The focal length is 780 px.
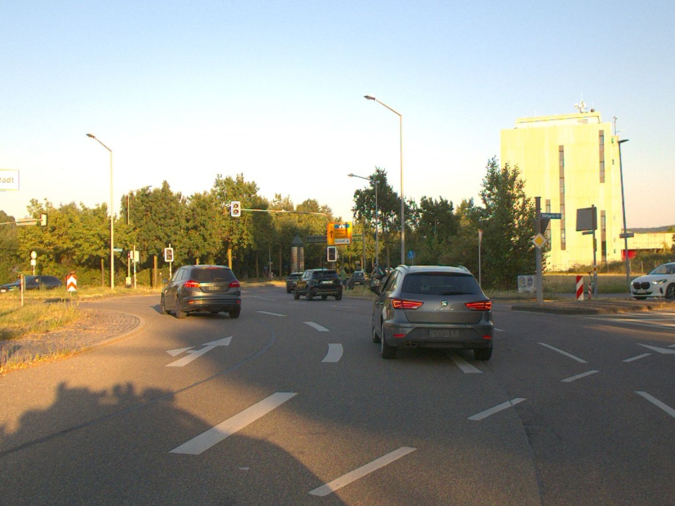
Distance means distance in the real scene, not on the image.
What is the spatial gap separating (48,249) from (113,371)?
68.3m

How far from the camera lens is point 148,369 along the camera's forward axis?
35.0 ft

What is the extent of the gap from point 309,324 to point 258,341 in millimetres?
4675

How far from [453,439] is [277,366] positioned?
4.84m

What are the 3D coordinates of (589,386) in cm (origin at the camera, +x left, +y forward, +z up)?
(-306, 944, -154)

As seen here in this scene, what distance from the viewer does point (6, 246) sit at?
2817 inches

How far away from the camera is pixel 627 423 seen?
23.7 feet

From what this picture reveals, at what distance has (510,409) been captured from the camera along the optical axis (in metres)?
7.95

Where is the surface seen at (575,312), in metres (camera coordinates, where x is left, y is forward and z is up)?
(-7.25, 23.76, -1.75)

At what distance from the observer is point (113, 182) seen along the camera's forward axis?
179 ft

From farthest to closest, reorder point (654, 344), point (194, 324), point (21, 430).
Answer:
point (194, 324) → point (654, 344) → point (21, 430)

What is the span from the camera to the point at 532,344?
14.4 metres

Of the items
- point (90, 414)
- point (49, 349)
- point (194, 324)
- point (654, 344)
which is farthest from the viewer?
point (194, 324)

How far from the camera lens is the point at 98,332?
15.7 metres

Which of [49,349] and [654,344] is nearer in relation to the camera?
[49,349]

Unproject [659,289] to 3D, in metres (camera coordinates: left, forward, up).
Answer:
(-13.31, 32.11, -1.44)

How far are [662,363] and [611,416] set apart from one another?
15.5 feet

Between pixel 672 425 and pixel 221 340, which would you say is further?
pixel 221 340

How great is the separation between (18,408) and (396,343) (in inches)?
209

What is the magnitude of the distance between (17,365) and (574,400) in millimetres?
7280

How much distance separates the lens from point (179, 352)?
12.9m

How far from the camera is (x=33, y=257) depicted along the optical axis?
6727cm

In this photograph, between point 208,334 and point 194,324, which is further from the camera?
point 194,324
